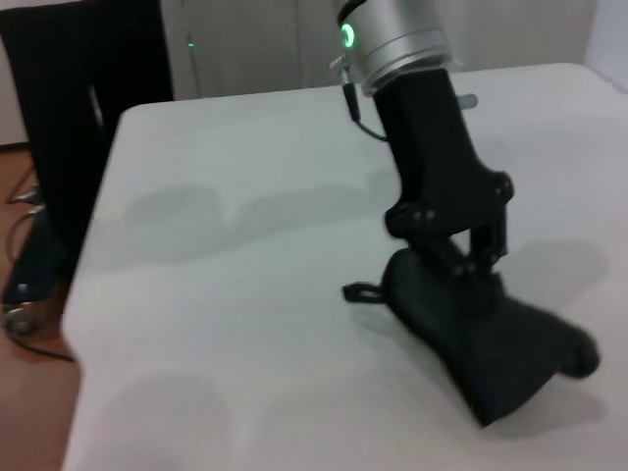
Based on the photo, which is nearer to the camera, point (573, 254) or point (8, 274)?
point (573, 254)

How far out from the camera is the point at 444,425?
36.3 cm

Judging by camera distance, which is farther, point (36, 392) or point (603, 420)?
point (36, 392)

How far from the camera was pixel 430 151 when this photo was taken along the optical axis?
328 millimetres

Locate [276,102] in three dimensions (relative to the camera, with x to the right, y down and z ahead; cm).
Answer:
(-5.3, -16.0, 70.9)

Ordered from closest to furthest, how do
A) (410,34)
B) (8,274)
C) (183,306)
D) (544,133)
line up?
(410,34), (183,306), (544,133), (8,274)

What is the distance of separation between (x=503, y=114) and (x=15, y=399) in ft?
3.655

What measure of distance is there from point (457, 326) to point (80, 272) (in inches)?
11.95

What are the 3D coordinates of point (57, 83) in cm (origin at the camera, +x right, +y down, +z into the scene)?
(-52.1, -30.3, 118.8)

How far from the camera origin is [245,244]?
50.1cm

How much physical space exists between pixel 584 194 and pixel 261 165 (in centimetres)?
30.8

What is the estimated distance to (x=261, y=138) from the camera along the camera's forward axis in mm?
641

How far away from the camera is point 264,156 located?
0.613 m

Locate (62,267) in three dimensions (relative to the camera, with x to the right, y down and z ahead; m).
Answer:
(-0.623, 0.073, 1.444)

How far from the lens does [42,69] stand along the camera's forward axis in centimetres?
116.1

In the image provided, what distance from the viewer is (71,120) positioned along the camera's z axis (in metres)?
1.243

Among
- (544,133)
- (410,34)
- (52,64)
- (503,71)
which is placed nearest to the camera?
(410,34)

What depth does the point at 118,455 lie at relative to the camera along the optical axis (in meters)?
0.349

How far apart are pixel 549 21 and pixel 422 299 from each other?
29.06 inches

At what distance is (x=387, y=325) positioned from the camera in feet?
1.400

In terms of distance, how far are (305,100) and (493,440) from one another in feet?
1.551

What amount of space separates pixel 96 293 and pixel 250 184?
0.181m

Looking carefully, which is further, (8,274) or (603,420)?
(8,274)
